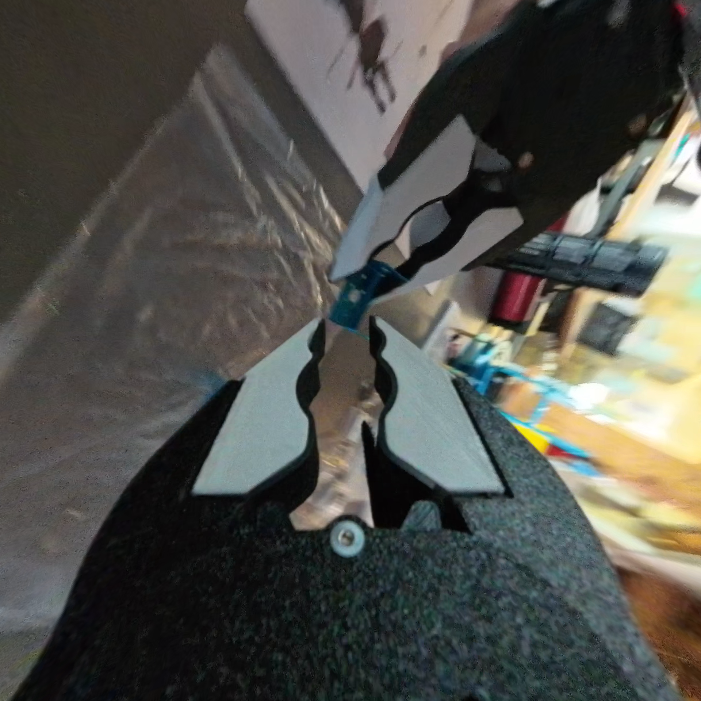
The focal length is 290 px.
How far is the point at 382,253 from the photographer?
0.881 feet

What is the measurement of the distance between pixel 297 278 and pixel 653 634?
578.5 centimetres

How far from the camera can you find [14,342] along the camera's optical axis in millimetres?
125

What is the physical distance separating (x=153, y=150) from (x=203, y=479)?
0.146m

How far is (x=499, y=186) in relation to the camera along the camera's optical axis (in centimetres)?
15.6

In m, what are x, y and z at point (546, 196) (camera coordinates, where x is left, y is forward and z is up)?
(-0.095, 0.143, 0.075)

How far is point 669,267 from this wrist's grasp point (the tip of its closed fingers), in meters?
5.300

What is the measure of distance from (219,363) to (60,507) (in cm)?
11.2

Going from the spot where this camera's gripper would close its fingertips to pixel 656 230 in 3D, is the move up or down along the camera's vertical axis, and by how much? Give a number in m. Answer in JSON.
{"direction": "up", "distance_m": 1.483}

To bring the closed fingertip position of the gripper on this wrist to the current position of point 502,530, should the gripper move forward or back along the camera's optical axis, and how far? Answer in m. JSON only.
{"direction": "back", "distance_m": 0.096}

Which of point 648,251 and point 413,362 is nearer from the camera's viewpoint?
point 413,362

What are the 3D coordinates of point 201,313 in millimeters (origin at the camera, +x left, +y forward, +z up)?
(89, 175, 22)

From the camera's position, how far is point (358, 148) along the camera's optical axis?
205 millimetres

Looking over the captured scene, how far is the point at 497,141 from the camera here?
0.419ft

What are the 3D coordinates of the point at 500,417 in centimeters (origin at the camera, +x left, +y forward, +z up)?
(-4.1, 8.1, -1.9)

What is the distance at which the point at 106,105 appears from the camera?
116 mm

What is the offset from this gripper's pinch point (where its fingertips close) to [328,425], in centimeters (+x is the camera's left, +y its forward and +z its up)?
(2.2, 16.1, -9.5)

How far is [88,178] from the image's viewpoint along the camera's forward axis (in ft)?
0.398

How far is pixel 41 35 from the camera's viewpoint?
10.0 cm

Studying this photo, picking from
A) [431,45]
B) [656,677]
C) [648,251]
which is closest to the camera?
[656,677]

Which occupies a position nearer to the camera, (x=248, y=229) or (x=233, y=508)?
(x=233, y=508)

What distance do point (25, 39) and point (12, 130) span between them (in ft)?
0.095

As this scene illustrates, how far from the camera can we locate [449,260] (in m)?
0.171

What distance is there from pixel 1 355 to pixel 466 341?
1.620ft

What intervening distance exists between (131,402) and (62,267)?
0.077 meters

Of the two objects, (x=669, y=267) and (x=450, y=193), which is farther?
(x=669, y=267)

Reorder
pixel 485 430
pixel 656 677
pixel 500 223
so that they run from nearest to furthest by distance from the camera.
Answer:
pixel 656 677
pixel 485 430
pixel 500 223
